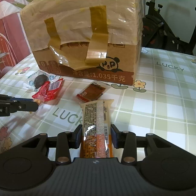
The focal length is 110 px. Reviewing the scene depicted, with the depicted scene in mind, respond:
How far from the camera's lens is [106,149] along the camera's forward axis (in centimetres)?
10.6

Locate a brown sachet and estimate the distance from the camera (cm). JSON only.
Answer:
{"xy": [92, 92], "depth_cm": 23.4}

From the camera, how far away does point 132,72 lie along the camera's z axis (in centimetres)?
20.5

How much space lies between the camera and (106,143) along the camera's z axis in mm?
111

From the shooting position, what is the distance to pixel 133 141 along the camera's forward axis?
3.00 inches

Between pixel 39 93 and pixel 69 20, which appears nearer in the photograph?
pixel 69 20

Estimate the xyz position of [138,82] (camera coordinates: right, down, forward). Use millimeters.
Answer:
(92, -36, 239)

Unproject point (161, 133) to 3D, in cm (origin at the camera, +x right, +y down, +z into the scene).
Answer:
(9.9, 5.4, 14.8)

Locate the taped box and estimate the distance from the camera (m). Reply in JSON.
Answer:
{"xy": [85, 45], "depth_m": 0.201}

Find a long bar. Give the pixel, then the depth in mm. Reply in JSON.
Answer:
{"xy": [95, 128], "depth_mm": 126}

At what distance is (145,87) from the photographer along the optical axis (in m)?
0.225

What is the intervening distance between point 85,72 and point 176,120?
0.217 m

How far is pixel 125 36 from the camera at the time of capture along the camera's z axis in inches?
6.27

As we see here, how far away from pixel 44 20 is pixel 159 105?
0.294 metres

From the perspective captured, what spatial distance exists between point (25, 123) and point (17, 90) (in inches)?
6.59

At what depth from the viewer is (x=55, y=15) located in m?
0.168

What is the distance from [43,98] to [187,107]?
1.020ft

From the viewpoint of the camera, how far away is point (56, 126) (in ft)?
0.613

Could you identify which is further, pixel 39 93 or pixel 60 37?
pixel 39 93
